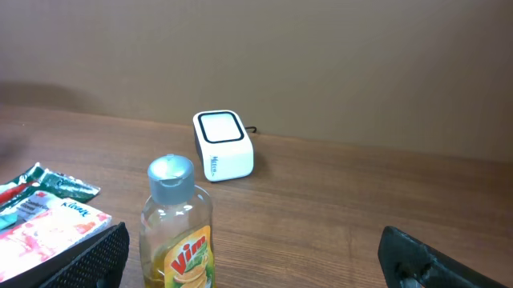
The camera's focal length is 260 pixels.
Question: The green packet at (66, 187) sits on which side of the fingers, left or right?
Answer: left

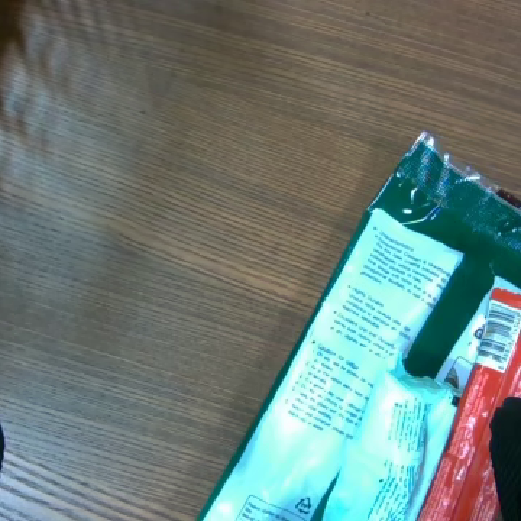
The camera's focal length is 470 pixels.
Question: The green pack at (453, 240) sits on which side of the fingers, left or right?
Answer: right

